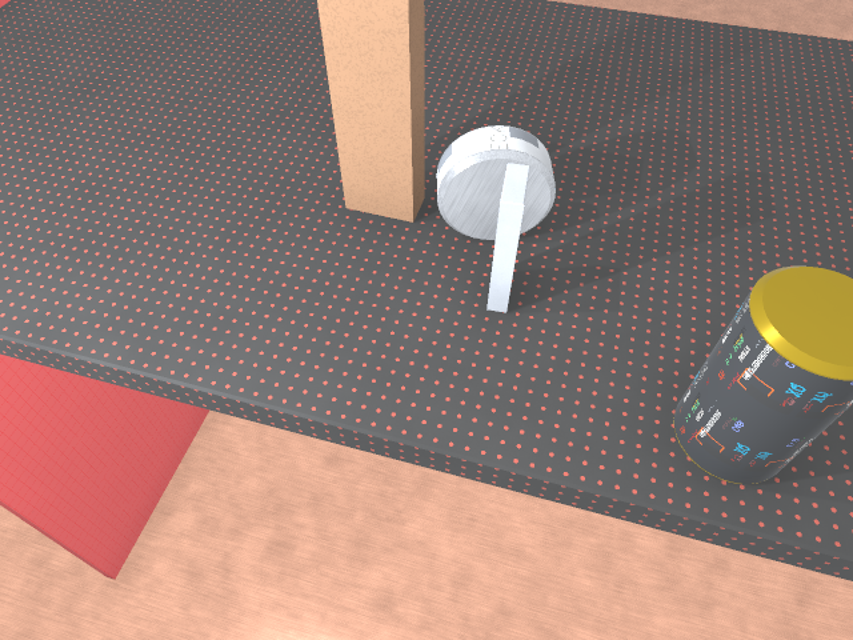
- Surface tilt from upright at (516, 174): 90°
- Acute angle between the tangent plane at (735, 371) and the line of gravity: 0°
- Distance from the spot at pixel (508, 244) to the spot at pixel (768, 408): 169 millimetres
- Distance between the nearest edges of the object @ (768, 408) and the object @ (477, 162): 156 millimetres
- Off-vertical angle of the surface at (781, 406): 0°
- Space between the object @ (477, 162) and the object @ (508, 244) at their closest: 30 millimetres
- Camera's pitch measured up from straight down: 37°
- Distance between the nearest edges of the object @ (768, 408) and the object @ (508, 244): 126 millimetres
